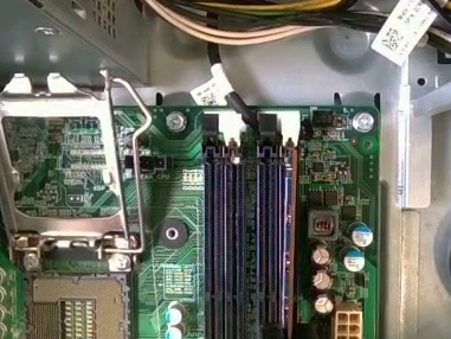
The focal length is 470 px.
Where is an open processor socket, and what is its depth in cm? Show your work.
Position in the image: (79, 322)
Edges: (30, 326), (129, 326)
Size in pixels = 129 - 30 = 99 px
Real size ≈ 4.0 cm
Depth = focal length × real size / size in pixels = 470 × 4.0 / 99 = 19.0 cm
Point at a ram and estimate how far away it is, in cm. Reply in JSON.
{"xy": [290, 247], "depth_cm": 17.1}
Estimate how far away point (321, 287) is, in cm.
17.0
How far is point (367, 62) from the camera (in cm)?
18.9
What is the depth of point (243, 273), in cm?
17.7
